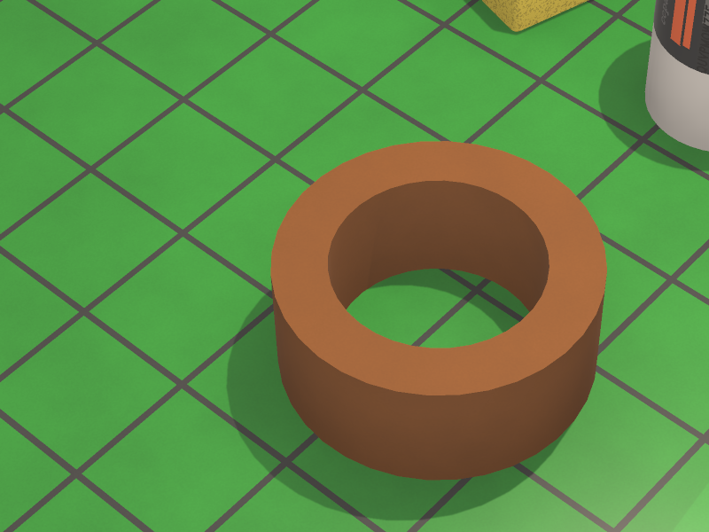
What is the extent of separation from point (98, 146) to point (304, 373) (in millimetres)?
166

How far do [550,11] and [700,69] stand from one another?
9.6 cm

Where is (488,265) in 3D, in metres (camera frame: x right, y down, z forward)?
(0.049, 0.000, 0.734)

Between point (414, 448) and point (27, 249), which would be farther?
point (27, 249)

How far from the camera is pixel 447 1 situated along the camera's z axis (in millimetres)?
841

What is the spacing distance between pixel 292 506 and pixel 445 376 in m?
0.073

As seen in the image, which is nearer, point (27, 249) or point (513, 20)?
point (27, 249)

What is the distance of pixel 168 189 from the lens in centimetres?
77.3

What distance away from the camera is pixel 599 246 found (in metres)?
0.685

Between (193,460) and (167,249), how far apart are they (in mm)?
99

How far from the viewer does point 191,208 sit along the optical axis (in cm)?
76.6

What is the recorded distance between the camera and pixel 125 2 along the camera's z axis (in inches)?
33.27

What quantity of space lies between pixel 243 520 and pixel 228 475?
0.064ft

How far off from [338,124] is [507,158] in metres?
0.103

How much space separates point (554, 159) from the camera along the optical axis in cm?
77.9

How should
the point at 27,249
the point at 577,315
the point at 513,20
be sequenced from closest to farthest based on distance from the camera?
1. the point at 577,315
2. the point at 27,249
3. the point at 513,20

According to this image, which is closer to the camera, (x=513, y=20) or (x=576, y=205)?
(x=576, y=205)

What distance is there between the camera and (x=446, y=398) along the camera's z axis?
64.6 centimetres

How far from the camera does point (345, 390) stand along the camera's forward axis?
65.9 cm

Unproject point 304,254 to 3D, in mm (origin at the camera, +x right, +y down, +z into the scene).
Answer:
(-17, -4, 686)

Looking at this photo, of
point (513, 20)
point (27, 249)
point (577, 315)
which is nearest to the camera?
point (577, 315)

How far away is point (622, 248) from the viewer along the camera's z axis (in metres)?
0.748

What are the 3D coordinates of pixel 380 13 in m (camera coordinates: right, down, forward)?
(0.011, -0.106, 0.836)
